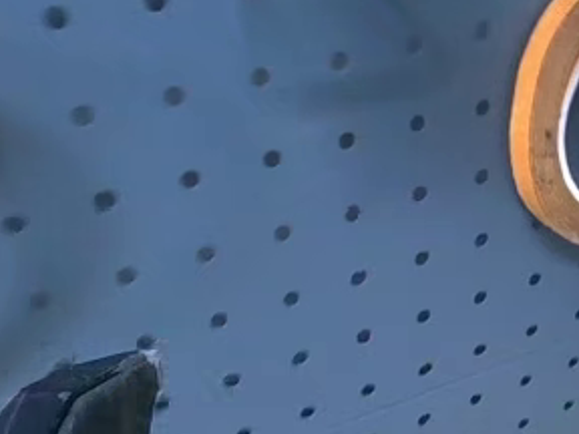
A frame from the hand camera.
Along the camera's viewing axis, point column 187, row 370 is 0.25 metres out.
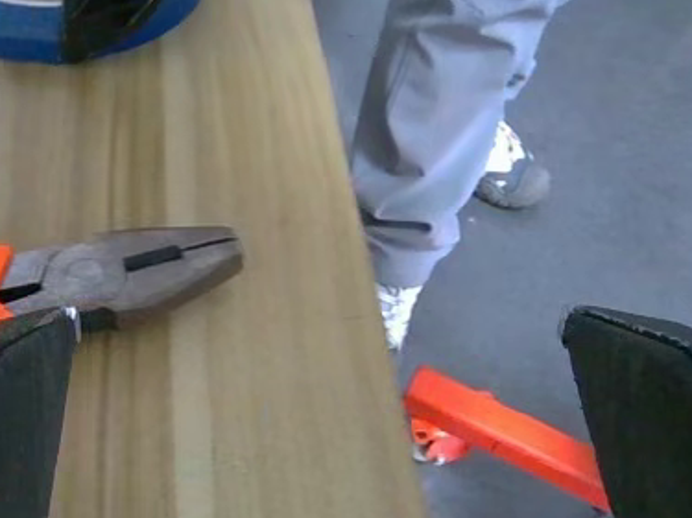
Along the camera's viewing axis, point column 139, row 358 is 0.17 metres out.
